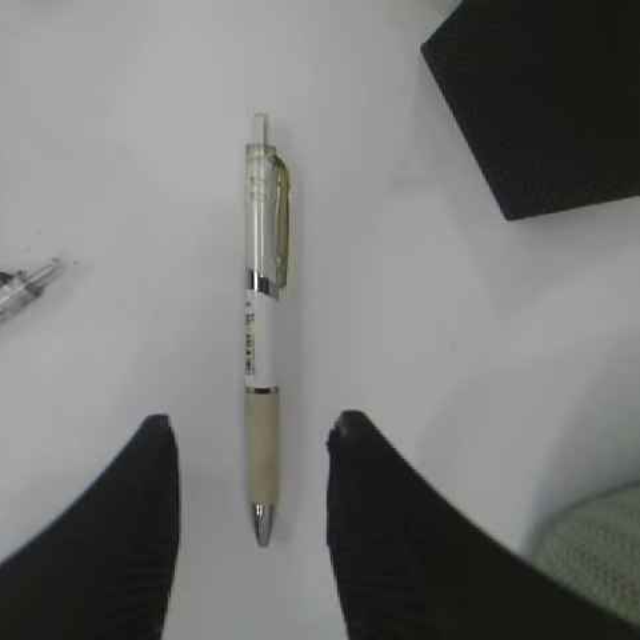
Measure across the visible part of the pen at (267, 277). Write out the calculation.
Actual size ~ 15.1 cm
Edge pixels: (267, 118), (267, 544)
Size in the image = 544 - 118 = 426 px
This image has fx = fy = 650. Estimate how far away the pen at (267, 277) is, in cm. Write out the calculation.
Distance from the camera = focal length * actual size / size in the image = 650 * 15.1 / 426 = 23.0 cm
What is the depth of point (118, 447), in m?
0.231
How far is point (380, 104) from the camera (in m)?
0.238
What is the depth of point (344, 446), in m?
0.102
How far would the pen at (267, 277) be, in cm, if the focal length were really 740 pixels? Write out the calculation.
Distance from the camera = focal length * actual size / size in the image = 740 * 15.1 / 426 = 26.2 cm
